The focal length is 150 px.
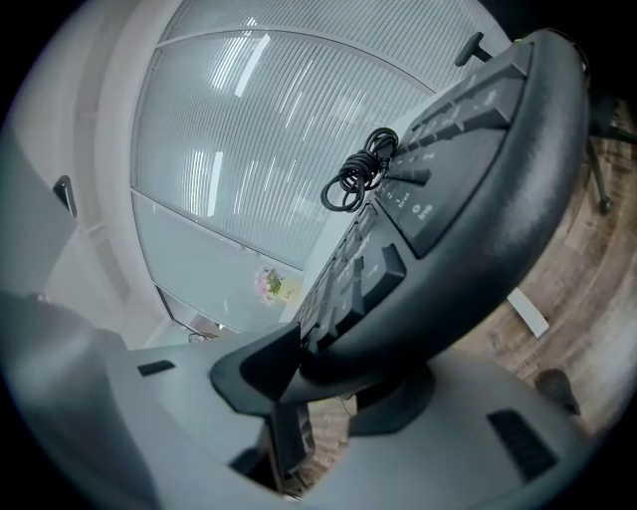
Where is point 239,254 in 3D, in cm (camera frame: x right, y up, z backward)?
(-48.4, -1.8, -81.9)

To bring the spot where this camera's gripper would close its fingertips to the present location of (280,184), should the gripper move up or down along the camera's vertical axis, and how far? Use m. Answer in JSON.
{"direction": "up", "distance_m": 0.343}

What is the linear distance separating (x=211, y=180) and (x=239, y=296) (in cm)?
80.0

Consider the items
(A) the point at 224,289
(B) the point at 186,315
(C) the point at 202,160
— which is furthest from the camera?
(B) the point at 186,315

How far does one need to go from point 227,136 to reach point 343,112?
0.511 m

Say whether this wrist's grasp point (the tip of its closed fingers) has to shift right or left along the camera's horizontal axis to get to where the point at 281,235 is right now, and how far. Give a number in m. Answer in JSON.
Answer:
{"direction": "left", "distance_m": 0.197}

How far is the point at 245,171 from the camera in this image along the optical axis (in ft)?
1.950

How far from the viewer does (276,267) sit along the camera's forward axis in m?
0.824

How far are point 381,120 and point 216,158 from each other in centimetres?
74.1

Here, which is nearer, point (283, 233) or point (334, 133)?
point (334, 133)

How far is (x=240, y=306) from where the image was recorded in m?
1.084

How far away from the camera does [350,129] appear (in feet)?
1.564

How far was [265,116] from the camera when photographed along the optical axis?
47.1cm

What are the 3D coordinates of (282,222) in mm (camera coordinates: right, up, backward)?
(-191, 138, -701)

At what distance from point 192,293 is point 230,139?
1311 mm

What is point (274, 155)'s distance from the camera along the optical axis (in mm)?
552

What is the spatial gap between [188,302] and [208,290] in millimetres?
507

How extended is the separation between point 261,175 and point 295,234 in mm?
313

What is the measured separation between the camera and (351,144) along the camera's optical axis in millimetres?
505

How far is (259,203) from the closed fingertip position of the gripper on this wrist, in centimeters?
68.8

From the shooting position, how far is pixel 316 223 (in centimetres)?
68.7

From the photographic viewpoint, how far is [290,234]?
729 mm

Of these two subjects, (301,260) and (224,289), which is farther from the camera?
(224,289)

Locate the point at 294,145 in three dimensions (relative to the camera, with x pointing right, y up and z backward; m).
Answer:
(-0.112, 0.423, -0.529)

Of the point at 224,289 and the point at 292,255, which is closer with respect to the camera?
the point at 292,255

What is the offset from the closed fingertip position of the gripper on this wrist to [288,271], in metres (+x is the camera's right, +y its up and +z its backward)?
(-0.181, -0.058, -0.713)

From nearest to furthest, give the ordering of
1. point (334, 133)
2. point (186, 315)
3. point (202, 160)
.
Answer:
1. point (334, 133)
2. point (202, 160)
3. point (186, 315)
